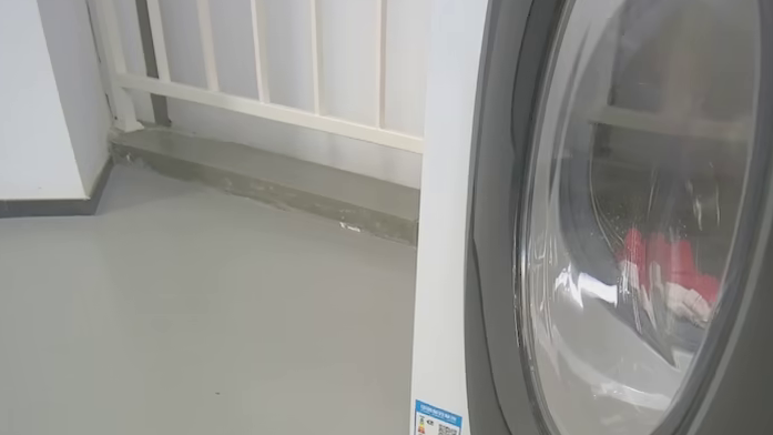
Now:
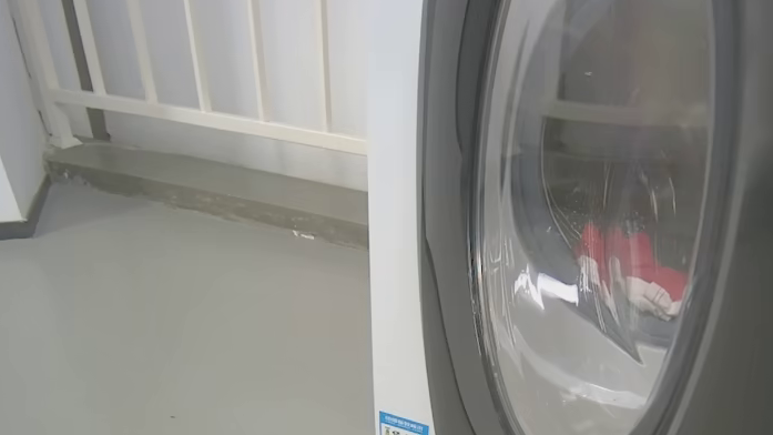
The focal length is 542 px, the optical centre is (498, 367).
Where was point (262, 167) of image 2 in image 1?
[313, 158]
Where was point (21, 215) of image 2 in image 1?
[85, 194]
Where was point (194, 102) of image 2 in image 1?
[254, 93]
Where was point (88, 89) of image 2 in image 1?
[153, 75]
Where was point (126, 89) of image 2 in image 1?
[190, 77]
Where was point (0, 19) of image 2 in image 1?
[76, 5]
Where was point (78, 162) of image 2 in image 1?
[140, 146]
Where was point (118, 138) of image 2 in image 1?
[178, 124]
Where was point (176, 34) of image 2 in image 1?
[241, 28]
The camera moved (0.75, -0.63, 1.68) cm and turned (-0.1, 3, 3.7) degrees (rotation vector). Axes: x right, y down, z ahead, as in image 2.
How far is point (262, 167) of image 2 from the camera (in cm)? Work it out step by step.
Match in image 1: (313, 158)
Lens distortion: small
Corrected for the turn = (313, 158) rotated by (0.1, -3, -3.7) degrees = (267, 166)
Parallax in x = 267 - 262 = 5 px, too small to triangulate
Estimated depth ~ 130.5 cm
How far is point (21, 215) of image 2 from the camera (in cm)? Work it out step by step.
Match in image 1: (85, 194)
Lens distortion: too large to triangulate
Estimated depth ~ 116.4 cm
